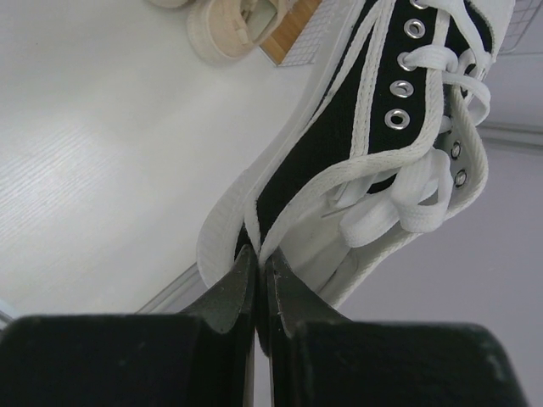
The camera is separated from point (338, 170) by 12.7 cm.
Weighing point (542, 280) against point (235, 84) for camera distance, the nearer is point (542, 280).
Point (226, 22) is at a depth of 35.8 cm.
Point (413, 169) is at a depth of 13.2 cm.
Point (413, 169) and point (226, 22) are 31.1 cm apart.
